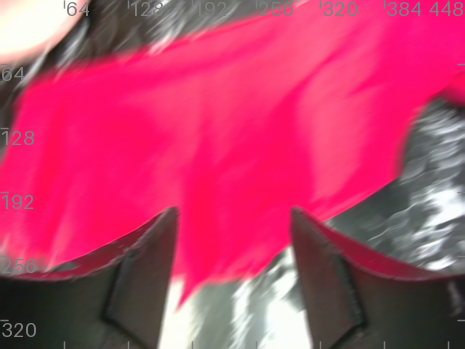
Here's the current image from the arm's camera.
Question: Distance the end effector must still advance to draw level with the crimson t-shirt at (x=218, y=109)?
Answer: 19.7 cm.

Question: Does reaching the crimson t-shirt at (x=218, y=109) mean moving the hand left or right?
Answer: Left.

